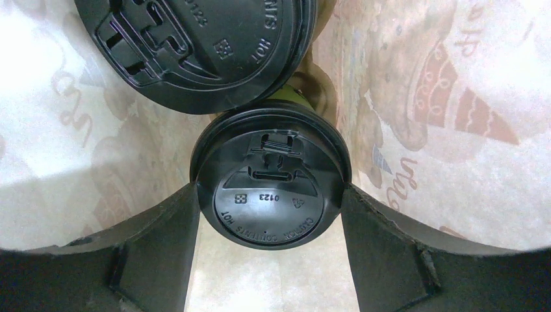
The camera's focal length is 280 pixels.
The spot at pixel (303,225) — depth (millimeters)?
148 millimeters
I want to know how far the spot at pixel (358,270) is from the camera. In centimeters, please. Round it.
12 centimeters
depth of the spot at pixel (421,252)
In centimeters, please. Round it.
7 centimeters
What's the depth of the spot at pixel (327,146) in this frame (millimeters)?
136 millimeters
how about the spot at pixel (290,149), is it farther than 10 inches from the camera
nope
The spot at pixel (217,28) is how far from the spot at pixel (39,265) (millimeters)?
91 millimeters
